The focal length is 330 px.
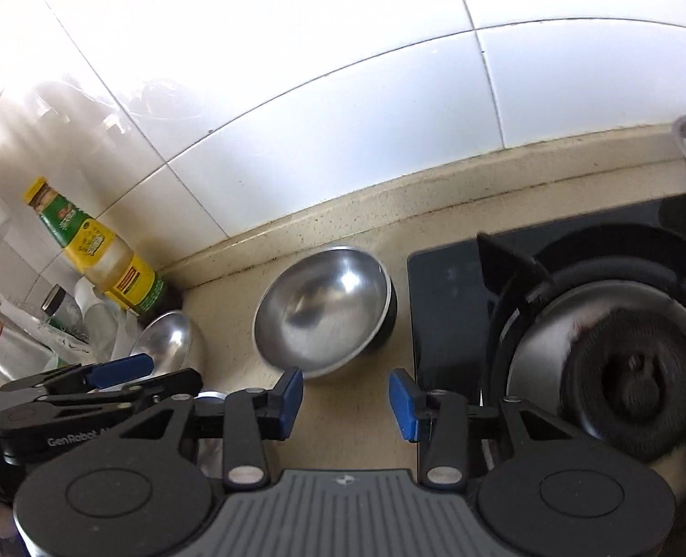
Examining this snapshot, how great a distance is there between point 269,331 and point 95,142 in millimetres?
306

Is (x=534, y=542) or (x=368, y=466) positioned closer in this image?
(x=534, y=542)

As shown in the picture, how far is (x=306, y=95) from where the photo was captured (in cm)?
27.1

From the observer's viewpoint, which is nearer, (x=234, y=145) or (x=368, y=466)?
(x=368, y=466)

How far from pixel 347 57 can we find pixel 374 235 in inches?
7.35

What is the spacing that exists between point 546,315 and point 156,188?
0.413m

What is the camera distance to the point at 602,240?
0.598 feet

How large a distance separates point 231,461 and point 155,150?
35.7 centimetres

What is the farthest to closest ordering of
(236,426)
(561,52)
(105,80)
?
1. (105,80)
2. (561,52)
3. (236,426)

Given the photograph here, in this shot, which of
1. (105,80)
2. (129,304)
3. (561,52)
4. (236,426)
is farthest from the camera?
(129,304)

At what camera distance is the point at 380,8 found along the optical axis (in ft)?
0.677

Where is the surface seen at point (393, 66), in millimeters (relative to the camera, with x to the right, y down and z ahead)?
(43, -182, 247)

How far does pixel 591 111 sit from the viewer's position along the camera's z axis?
24.2 cm

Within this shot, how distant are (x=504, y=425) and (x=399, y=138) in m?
0.285

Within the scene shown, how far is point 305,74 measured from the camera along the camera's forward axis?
25.6 centimetres

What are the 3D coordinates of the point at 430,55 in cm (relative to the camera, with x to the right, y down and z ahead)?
(7.4, -19.1, 23.5)

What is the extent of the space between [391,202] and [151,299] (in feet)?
1.063

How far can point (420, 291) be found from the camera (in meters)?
0.281

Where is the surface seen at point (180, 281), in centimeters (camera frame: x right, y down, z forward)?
(-23.6, 0.2, 45.0)

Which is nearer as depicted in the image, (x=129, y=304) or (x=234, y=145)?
(x=234, y=145)

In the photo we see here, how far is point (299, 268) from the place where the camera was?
288 millimetres

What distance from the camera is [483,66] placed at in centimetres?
23.5

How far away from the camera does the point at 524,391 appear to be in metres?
0.186
